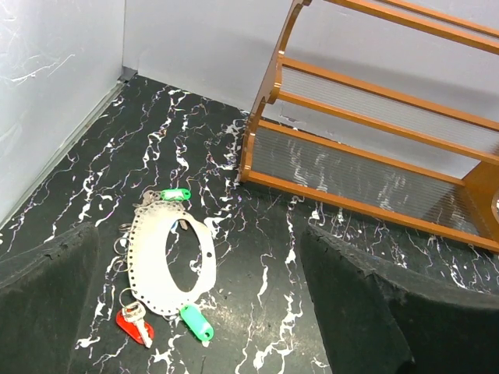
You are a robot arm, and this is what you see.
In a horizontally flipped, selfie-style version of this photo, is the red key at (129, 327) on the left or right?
Right
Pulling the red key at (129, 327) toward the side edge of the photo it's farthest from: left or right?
Right
